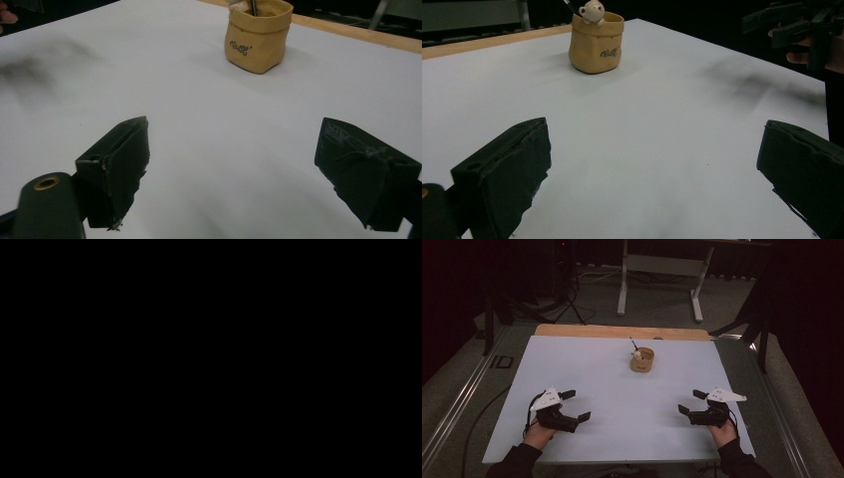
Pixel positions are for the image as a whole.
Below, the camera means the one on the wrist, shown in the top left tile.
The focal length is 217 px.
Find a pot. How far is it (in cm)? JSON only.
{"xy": [258, 33], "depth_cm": 25.5}
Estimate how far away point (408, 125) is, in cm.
21.4
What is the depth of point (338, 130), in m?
0.081
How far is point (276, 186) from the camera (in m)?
0.180
